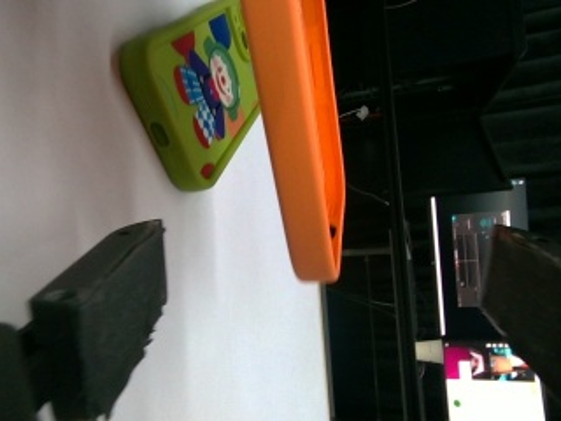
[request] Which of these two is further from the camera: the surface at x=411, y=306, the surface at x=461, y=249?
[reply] The surface at x=461, y=249
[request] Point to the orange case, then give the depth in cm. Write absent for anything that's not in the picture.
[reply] x=305, y=149, 8.4cm
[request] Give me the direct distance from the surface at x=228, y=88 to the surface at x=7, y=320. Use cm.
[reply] Approx. 17.0cm
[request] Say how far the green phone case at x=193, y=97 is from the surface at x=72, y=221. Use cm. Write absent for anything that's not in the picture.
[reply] Approx. 9.0cm
